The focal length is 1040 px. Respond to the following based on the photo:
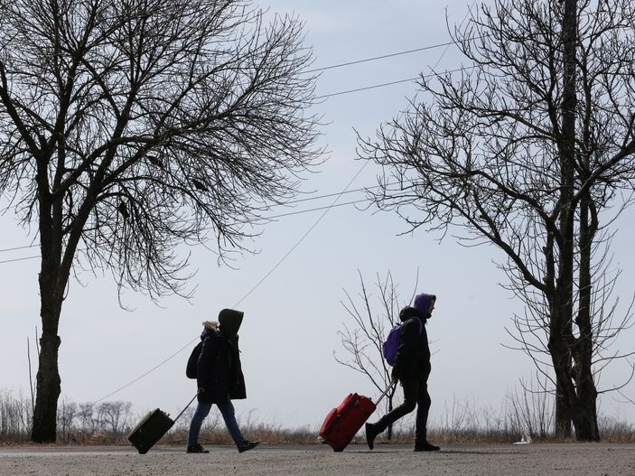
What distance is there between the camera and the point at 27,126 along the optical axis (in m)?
20.4

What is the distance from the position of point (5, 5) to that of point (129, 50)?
7.94ft

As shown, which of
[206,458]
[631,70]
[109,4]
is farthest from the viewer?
[109,4]

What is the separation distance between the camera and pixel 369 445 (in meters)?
13.1

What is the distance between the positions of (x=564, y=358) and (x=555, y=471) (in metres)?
8.10

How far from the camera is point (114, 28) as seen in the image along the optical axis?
19.9 metres

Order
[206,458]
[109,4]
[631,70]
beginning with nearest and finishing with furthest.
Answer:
[206,458]
[631,70]
[109,4]

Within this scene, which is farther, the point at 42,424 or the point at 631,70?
the point at 42,424

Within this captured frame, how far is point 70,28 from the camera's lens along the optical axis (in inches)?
786

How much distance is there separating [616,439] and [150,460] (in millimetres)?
8575

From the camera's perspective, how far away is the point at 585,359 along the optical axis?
1734 centimetres

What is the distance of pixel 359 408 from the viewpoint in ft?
43.0

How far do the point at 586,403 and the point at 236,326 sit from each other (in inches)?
278

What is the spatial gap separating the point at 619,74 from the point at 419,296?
6.11m

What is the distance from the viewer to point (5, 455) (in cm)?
1452

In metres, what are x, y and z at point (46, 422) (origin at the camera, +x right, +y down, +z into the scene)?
(-5.25, 3.57, 20.06)

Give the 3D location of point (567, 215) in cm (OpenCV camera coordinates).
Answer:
(413, -37, 1719)

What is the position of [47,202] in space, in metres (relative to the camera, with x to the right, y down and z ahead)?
(-5.49, -0.72, 21.06)

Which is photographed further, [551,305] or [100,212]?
[100,212]

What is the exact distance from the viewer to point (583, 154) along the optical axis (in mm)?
16539

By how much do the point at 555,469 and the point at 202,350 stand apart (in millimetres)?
5223

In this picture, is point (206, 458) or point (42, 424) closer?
point (206, 458)

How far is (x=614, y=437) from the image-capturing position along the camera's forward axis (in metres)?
17.5
